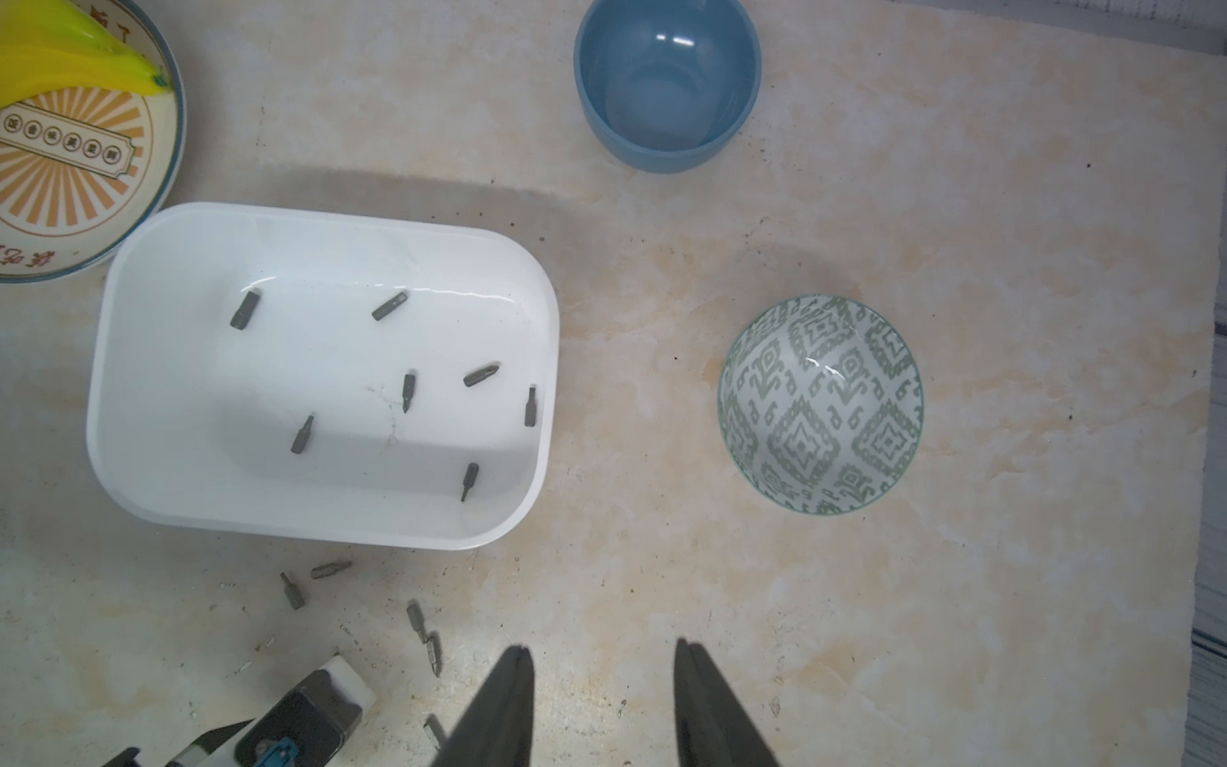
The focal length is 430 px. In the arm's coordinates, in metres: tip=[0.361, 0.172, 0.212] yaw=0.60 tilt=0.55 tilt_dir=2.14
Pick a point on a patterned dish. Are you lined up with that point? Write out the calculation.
Patterned dish: at (104, 193)
Where the gripper would land: (603, 505)
Error right in the image ≈ -0.346 m
Error up in the image ≈ 0.198 m
Image right, in the arm's axes = (cos(yaw), sin(yaw)) = (cos(0.60), sin(0.60)) = (0.825, 0.565)
Image up, in the arm's axes = (-sin(yaw), cos(yaw)) = (-0.565, 0.825)
Move = error right · image right + error up · image up = -0.346 · (0.825, 0.565) + 0.198 · (-0.565, 0.825) = (-0.397, -0.032) m
Target = tip + move = (0.361, 0.172) + (-0.397, -0.032) = (-0.036, 0.140) m
Distance to move = √((-0.397)² + (-0.032)²) = 0.398 m
Lined up (within 0.02 m)? 0.398 ≥ 0.02, so no
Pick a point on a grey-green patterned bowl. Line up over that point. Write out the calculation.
Grey-green patterned bowl: at (820, 397)
Where the gripper would land: (603, 505)
Error right in the image ≈ 0.145 m
Error up in the image ≈ 0.069 m
Image right, in the arm's axes = (cos(yaw), sin(yaw)) = (cos(0.60), sin(0.60)) = (0.825, 0.565)
Image up, in the arm's axes = (-sin(yaw), cos(yaw)) = (-0.565, 0.825)
Move = error right · image right + error up · image up = 0.145 · (0.825, 0.565) + 0.069 · (-0.565, 0.825) = (0.081, 0.139) m
Target = tip + move = (0.361, 0.172) + (0.081, 0.139) = (0.442, 0.311) m
Distance to move = √(0.081² + 0.139²) = 0.161 m
Already lined up (within 0.02 m)? 0.161 ≥ 0.02, so no
